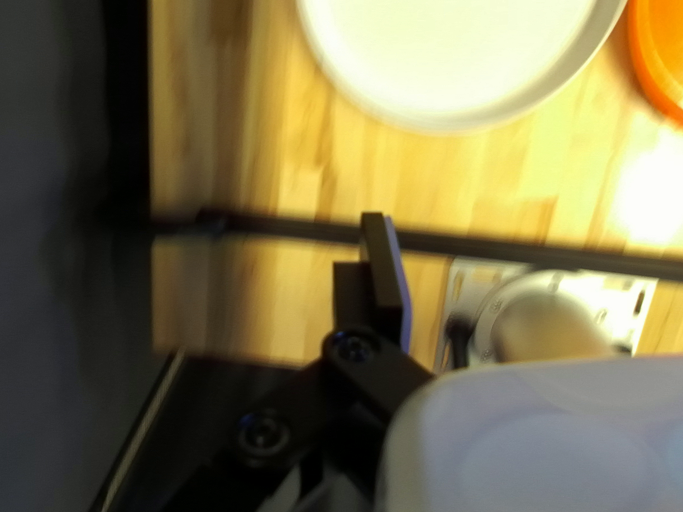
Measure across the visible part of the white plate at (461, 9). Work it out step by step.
Actual span ≈ 23.5 cm
Edge pixels: (303, 25), (614, 25)
Apparent span = 614 - 303 = 311 px
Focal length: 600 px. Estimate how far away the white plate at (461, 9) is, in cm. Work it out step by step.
Distance from the camera = focal length × actual span / apparent span = 600 × 23.5 / 311 = 45.3 cm
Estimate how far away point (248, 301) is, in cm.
58.3
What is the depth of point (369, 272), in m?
0.121
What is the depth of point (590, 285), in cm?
53.4
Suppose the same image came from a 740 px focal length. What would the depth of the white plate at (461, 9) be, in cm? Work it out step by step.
Distance from the camera = focal length × actual span / apparent span = 740 × 23.5 / 311 = 55.9 cm
